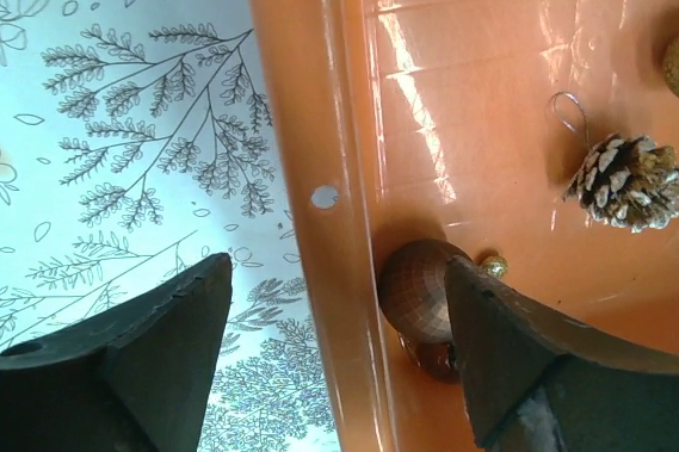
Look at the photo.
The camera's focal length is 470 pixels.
### Suppose a camera move to centre the pine cone is too large. Which side of centre will the pine cone end up on, right or left?
[a] right
[b] left
b

### If the robot shifts sideways to the camera's right, does it go away from or toward the pine cone?
[a] toward
[b] away from
a

